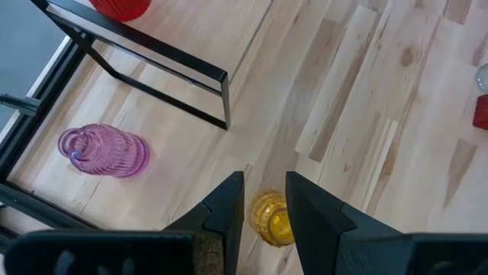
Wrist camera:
Q1. Would a line sliding down from the top of the photo reach the purple vase at pixel (105, 151) before the yellow vase at pixel (270, 221)?
A1. yes

Q2. For an observer opposite the camera and looking at it, does the yellow vase at pixel (270, 221) appear to the right of the purple vase at pixel (105, 151)?
A2. no

Q3. With sorted(objs, key=lambda o: o.x), would the purple vase at pixel (105, 151) appear before or after a detection at the image's centre column?
A3. before

